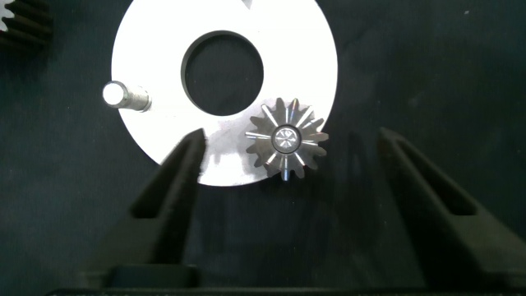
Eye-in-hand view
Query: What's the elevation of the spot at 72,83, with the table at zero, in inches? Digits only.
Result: 0.0
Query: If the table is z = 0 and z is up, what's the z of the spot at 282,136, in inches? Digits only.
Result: 1.4
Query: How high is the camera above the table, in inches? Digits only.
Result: 6.8
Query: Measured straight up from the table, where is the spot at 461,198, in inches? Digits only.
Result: 3.5
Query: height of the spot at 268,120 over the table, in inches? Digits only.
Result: 1.3
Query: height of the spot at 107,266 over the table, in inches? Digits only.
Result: 4.4
